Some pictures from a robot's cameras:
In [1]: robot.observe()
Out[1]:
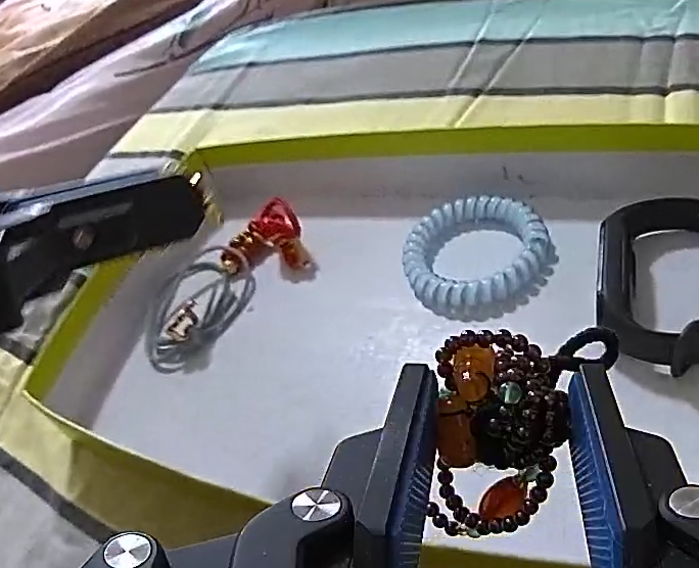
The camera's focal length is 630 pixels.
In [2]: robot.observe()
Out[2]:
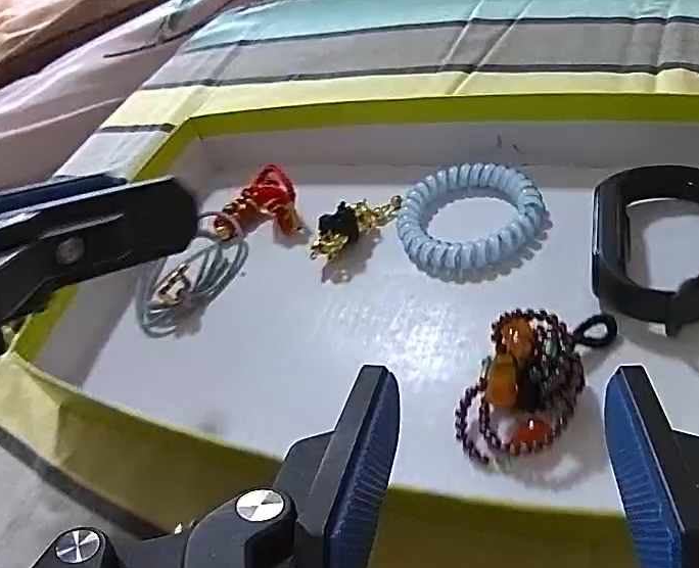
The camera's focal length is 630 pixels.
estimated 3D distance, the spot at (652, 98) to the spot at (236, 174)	7.7 in
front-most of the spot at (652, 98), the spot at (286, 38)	the spot at (652, 98)
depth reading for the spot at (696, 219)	7.6 in
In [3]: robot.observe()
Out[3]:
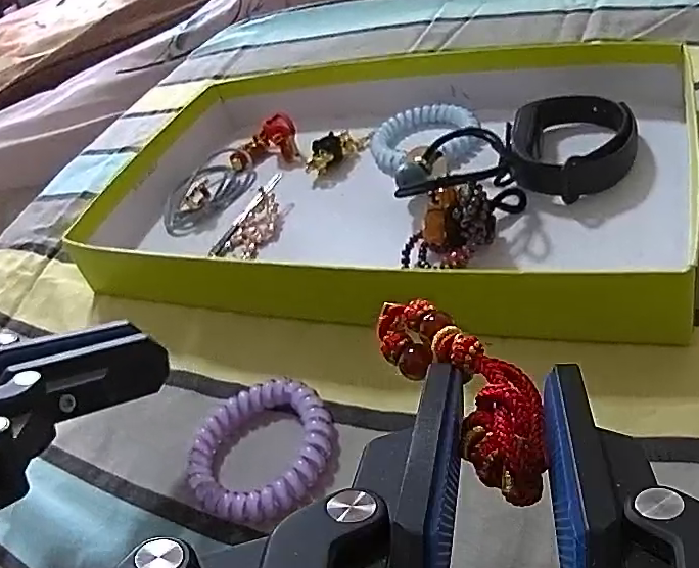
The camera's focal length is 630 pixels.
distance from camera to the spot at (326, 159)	11.9 in
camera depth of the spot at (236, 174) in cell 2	12.0 in
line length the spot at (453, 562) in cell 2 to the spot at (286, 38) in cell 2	14.0 in
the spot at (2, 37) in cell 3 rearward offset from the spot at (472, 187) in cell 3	40.4 in
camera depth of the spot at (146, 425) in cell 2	7.3 in
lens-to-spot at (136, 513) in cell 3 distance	8.0 in
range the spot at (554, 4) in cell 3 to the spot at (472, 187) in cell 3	9.4 in
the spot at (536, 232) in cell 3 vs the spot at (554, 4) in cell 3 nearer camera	the spot at (536, 232) in cell 3
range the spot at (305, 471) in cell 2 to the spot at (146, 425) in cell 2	4.2 in
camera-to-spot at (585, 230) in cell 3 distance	8.7 in
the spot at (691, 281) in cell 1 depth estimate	7.3 in
